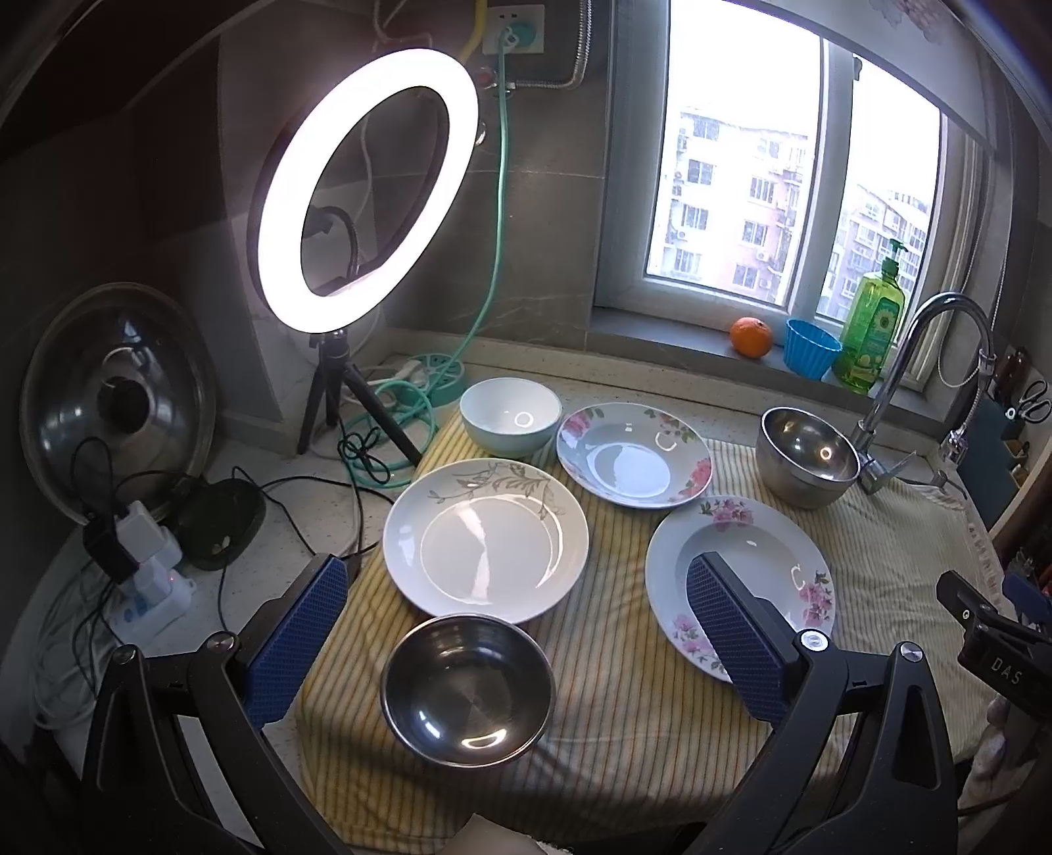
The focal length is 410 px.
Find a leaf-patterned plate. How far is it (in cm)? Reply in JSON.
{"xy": [485, 541], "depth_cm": 36.8}
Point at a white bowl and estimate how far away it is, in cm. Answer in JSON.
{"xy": [510, 408], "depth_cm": 47.1}
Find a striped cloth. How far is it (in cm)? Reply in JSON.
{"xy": [612, 711], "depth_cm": 24.8}
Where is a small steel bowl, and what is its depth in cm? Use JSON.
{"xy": [469, 691], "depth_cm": 24.3}
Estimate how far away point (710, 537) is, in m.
0.36
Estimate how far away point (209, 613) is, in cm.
30.2
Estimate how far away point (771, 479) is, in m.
0.40
